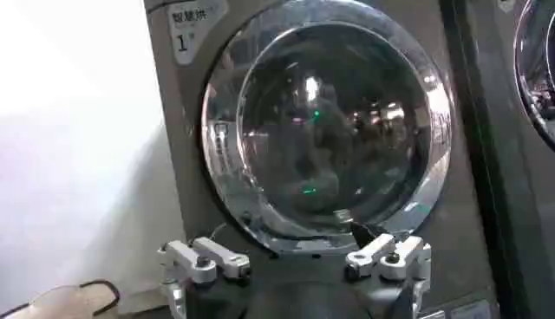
The dryer door @ column 329, row 131: less than 200 centimetres from camera? -> Yes
The point at column 477, row 198: less than 31 centimetres from camera? -> No
The point at column 440, row 121: less than 100 centimetres from camera? -> Yes
The point at column 180, row 142: less than 49 centimetres from camera? -> No
The point at column 238, row 100: less than 100 centimetres from camera? -> Yes
The point at column 405, row 116: less than 54 centimetres from camera? -> No
what is distance of the point at column 390, row 141 to the camera -> 72.0 centimetres
